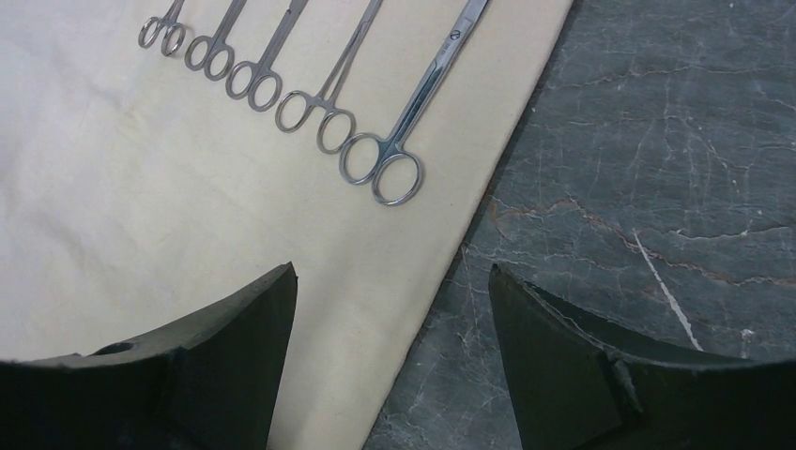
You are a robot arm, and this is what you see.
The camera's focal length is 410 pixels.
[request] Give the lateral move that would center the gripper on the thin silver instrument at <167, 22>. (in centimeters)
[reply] 18.7 to the left
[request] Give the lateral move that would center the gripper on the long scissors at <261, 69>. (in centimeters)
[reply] 9.2 to the left
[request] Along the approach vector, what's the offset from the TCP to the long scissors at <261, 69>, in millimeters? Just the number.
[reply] 180
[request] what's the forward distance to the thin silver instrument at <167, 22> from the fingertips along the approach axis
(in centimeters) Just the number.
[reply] 25.9
